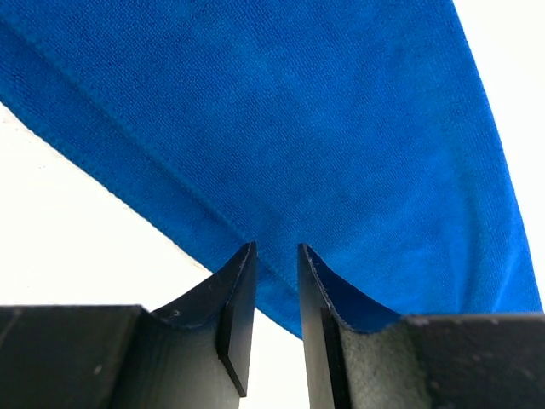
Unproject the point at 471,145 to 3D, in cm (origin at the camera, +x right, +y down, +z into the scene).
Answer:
(9.8, -3.3, 16.9)

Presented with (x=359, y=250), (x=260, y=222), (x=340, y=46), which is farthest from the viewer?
(x=359, y=250)

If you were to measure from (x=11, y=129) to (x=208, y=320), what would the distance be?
122mm

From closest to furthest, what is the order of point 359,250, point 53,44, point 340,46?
point 53,44
point 340,46
point 359,250

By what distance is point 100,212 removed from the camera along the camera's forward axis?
0.152 metres

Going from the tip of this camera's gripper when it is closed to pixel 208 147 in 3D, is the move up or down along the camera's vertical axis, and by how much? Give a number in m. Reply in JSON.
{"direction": "up", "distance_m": 0.045}

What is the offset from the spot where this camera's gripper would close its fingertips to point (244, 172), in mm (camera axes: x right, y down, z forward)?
(-14, -35, 4)

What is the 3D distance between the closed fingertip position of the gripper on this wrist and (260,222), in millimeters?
23

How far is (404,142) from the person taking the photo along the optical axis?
0.165 metres

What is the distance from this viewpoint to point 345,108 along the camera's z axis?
0.150 metres

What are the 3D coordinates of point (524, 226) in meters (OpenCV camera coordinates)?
(0.159, 0.011, 0.215)

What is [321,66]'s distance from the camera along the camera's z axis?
139 mm

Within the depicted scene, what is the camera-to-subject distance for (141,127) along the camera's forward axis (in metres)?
0.134

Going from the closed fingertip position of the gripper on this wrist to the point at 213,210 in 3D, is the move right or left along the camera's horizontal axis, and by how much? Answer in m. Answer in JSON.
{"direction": "left", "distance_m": 0.030}

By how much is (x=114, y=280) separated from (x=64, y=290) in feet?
0.080

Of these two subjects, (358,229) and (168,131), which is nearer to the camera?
(168,131)

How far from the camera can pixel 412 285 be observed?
0.210m

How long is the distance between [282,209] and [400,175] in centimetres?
6.4

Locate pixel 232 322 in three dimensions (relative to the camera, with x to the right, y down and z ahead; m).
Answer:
(-0.011, 0.027, 0.079)

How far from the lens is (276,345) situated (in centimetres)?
21.5

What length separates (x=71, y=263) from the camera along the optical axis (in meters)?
0.160

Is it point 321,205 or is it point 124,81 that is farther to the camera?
point 321,205

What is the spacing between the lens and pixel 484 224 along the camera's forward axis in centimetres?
19.3

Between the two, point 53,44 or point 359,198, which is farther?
point 359,198

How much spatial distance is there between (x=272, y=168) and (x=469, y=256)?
0.140 m

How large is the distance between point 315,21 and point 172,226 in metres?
0.109
